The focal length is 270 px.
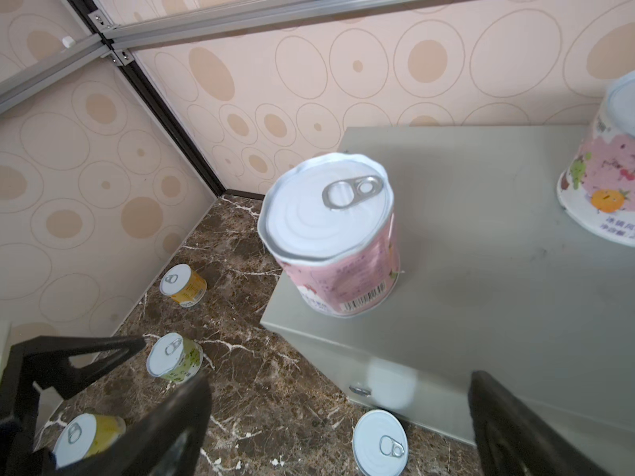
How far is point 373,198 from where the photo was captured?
0.446 feet

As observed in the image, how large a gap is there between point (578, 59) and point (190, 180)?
0.905m

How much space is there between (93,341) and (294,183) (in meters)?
0.252

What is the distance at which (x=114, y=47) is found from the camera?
60.7 cm

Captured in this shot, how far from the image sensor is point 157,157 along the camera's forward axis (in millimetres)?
765

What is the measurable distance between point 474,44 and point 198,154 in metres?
0.754

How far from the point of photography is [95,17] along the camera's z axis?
57.6cm

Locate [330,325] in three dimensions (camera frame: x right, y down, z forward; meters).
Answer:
(0.009, 0.052, 0.169)

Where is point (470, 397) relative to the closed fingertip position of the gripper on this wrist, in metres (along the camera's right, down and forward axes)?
(0.047, 0.003, -0.004)

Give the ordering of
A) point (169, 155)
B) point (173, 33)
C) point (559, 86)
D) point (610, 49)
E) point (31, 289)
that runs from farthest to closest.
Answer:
point (169, 155), point (31, 289), point (173, 33), point (559, 86), point (610, 49)

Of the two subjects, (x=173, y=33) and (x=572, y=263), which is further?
(x=173, y=33)

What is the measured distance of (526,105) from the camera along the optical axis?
37.0 centimetres

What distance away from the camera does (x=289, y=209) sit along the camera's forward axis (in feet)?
0.489

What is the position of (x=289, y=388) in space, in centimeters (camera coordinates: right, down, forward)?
(-4.8, 25.7, 49.4)

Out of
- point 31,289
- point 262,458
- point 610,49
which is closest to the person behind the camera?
point 610,49

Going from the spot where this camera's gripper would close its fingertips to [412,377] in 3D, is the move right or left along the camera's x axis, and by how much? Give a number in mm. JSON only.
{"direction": "right", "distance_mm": 51}

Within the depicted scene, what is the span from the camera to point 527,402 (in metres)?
0.120

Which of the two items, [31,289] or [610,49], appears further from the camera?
[31,289]

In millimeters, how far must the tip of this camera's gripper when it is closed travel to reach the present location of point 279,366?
472

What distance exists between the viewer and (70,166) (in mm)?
612

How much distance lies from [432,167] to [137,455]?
23.3cm

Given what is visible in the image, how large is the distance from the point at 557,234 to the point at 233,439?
543 millimetres

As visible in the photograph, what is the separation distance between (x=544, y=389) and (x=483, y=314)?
4.0 centimetres

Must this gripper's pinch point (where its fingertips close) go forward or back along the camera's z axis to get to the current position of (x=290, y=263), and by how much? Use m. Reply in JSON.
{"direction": "forward", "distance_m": 0.037}

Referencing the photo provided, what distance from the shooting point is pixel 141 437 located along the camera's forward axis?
0.070m

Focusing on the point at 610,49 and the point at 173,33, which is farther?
the point at 173,33

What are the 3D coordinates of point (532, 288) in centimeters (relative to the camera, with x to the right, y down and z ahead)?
(12.5, 2.8, 14.5)
